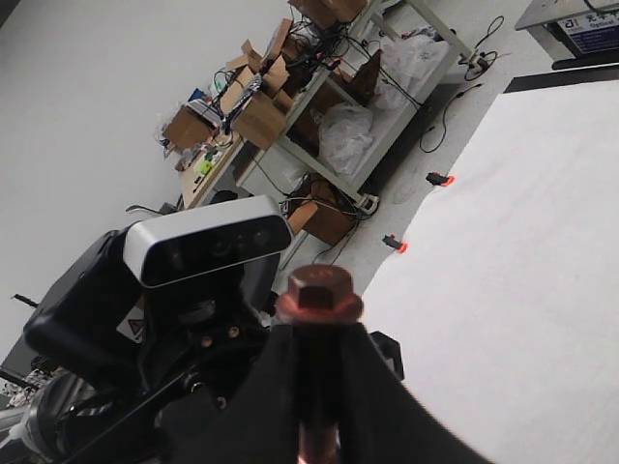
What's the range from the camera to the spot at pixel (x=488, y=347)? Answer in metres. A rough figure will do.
0.49 metres.

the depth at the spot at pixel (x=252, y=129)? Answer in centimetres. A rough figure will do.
207 centimetres.

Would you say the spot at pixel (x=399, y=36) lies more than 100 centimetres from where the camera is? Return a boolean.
True

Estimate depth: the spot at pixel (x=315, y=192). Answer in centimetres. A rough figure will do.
246 centimetres.

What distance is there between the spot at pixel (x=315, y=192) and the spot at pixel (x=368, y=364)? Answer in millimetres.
2366 millimetres.

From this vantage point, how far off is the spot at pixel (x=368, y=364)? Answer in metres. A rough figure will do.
0.09 metres.

